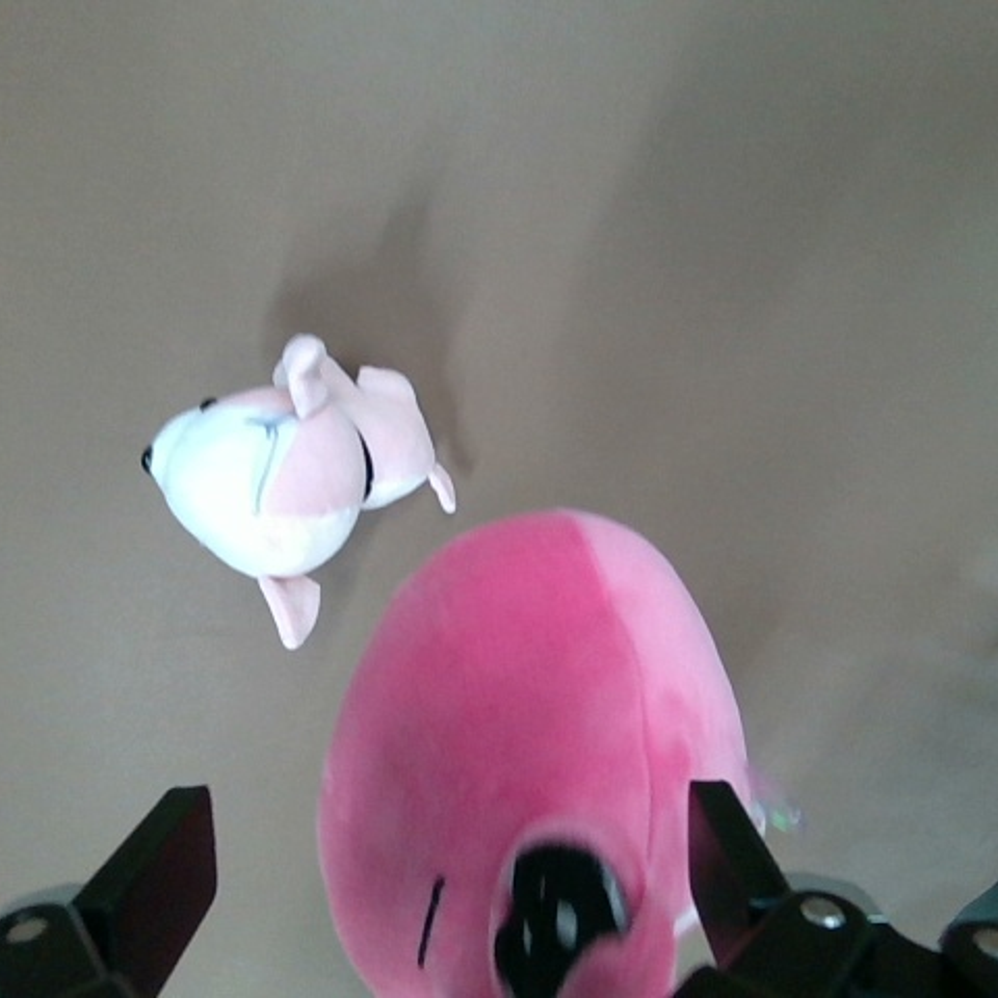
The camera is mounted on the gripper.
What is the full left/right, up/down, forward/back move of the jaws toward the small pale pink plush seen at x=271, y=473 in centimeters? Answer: left 10.4 cm, then up 4.6 cm, then forward 24.9 cm
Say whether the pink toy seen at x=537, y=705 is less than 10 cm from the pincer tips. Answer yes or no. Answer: yes
